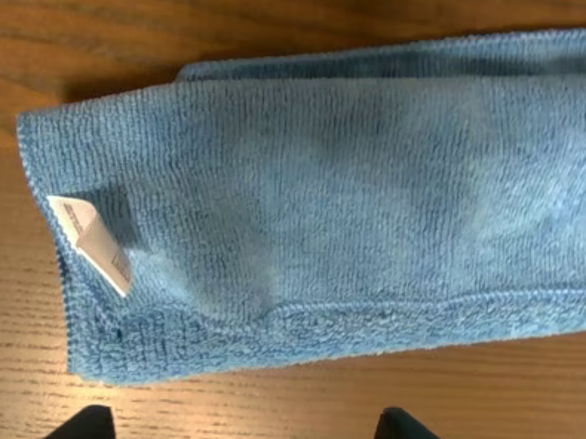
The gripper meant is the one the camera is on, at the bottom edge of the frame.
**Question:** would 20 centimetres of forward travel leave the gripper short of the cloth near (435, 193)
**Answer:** no

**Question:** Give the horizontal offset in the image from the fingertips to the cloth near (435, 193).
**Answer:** 6.7 centimetres right

